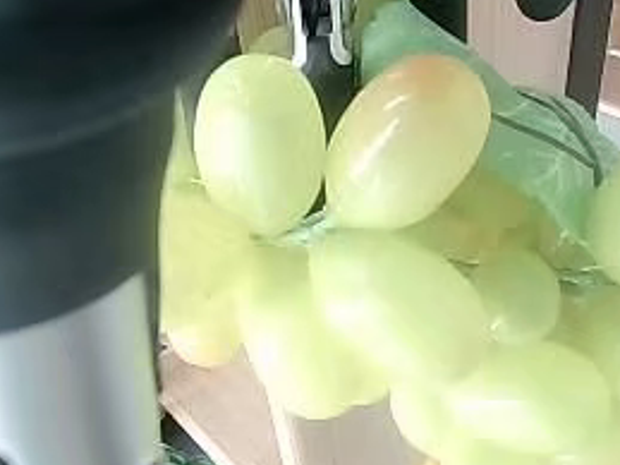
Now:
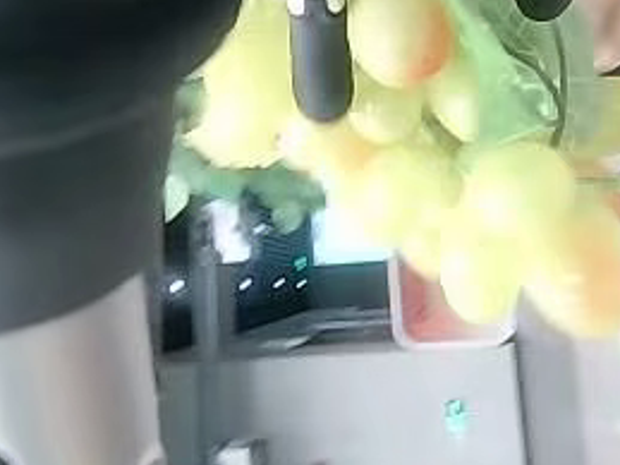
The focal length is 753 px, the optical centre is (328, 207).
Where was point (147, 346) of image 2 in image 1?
on the gripper
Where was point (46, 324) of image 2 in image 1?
on the gripper
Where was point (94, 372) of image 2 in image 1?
on the gripper
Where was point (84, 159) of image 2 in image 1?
on the gripper
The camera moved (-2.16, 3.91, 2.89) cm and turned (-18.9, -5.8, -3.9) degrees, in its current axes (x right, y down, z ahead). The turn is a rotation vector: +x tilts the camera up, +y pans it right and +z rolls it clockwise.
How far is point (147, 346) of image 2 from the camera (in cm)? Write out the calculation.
In image 1: it moves with the camera, so can't triangulate
Depth ≈ 7.6 cm
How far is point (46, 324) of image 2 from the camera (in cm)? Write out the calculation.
In image 1: it moves with the camera, so can't triangulate
Depth ≈ 6.4 cm
